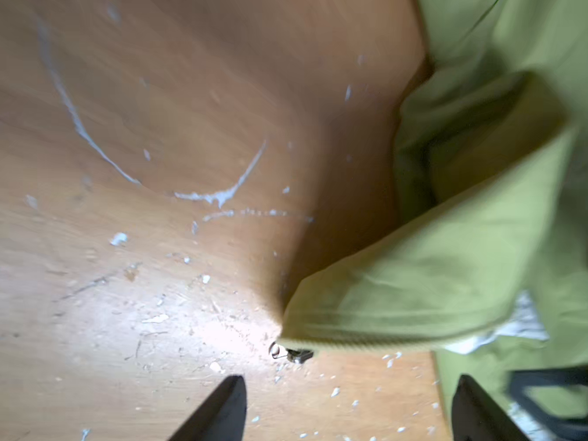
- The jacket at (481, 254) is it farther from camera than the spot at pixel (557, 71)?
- No
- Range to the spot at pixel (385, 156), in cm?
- 21.0 centimetres
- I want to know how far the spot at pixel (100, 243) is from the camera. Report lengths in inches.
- 6.4 inches
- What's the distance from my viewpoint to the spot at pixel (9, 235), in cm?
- 14.9 centimetres
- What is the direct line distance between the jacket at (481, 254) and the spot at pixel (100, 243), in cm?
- 18.9 centimetres
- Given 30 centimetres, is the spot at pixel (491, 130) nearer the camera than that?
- Yes
